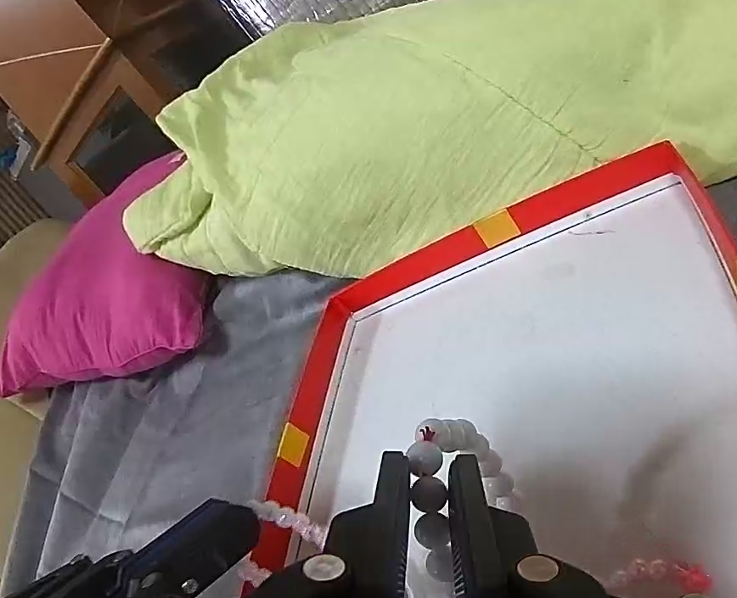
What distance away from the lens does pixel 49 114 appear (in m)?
0.93

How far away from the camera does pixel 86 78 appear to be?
816mm

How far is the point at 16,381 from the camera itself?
62.0 centimetres

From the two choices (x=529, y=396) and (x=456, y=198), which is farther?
(x=456, y=198)

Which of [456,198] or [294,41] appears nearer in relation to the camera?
[456,198]

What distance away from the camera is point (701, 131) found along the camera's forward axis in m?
0.25

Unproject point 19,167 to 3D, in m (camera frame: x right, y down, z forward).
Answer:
(-3.114, -1.197, 3.777)

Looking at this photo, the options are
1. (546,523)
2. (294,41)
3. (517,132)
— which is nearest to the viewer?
(546,523)

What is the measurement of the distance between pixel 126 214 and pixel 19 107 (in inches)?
29.30

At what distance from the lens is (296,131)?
382 mm

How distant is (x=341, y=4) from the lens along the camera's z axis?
84.9cm

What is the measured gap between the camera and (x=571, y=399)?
219 millimetres

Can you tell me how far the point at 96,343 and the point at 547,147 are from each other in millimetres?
548

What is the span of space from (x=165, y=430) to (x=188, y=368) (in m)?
0.10

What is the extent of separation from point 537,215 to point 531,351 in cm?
9.8

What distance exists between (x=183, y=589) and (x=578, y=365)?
0.20 metres

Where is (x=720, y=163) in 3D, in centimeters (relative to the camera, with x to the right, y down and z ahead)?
(20.1, -8.3, 24.5)

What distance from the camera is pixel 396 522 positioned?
0.09m

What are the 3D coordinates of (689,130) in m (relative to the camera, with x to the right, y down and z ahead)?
(0.183, -0.102, 0.250)

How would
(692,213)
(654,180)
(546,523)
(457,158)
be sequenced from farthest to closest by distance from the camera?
(457,158) → (654,180) → (692,213) → (546,523)

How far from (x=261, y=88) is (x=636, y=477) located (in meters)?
0.45

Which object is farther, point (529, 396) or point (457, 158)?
point (457, 158)

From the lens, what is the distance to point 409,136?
0.34m
